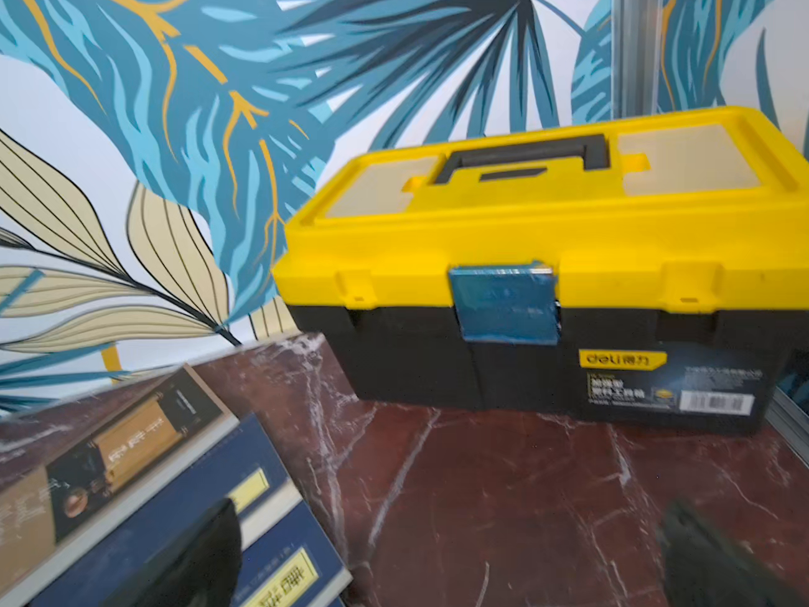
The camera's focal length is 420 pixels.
How far should I advance the hand so its fingertips are level with the navy book at (x=239, y=469)?
(A) 7 inches
(B) 21 inches
(C) 4 inches
(D) 12 inches
(A)
Where does the navy book at (x=239, y=469) sit, left or right, with respect to the gripper?
(A) left
(B) right
(A)
